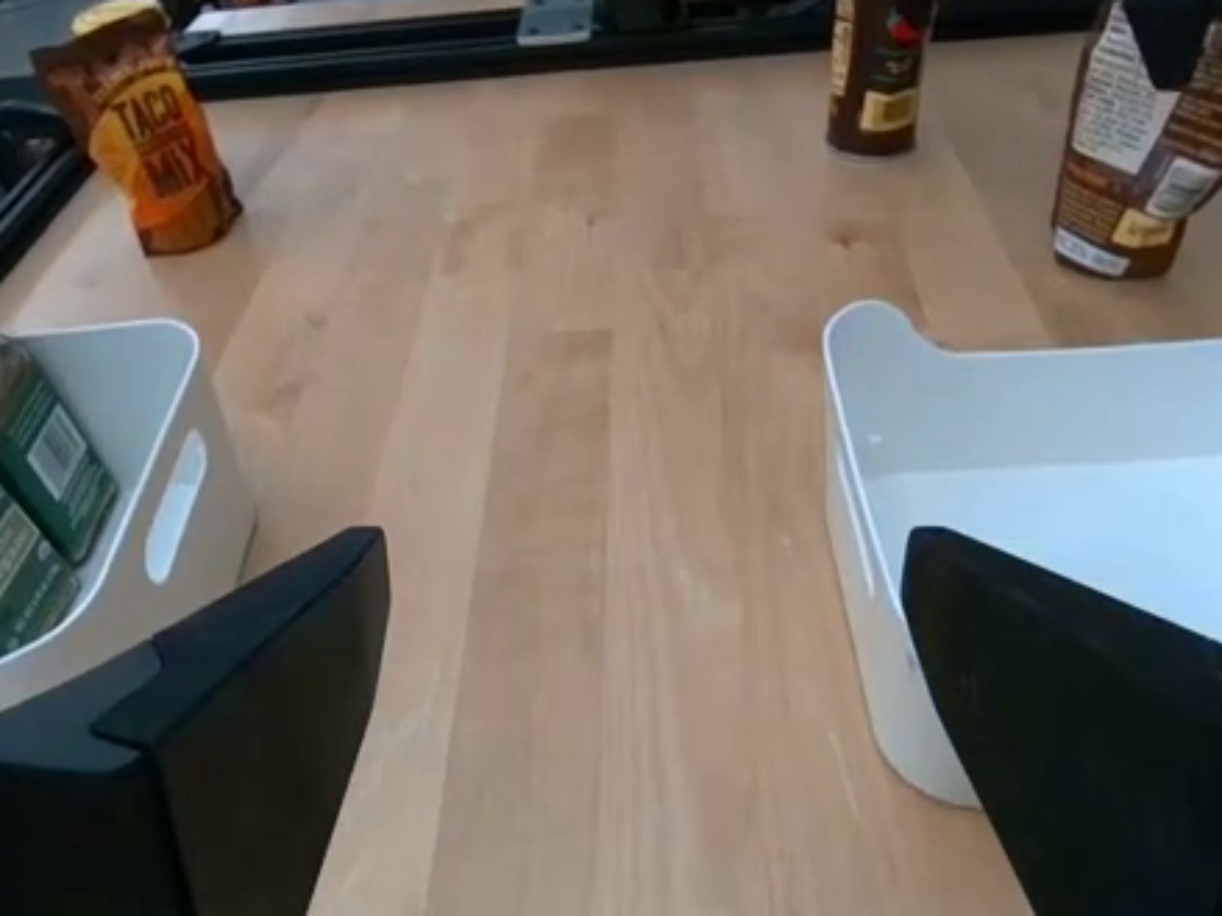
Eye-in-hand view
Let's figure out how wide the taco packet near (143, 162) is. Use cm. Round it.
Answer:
6
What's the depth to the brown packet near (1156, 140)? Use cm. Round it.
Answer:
35
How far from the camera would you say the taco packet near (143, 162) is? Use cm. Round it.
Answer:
47
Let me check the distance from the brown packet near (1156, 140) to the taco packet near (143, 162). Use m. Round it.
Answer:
0.47
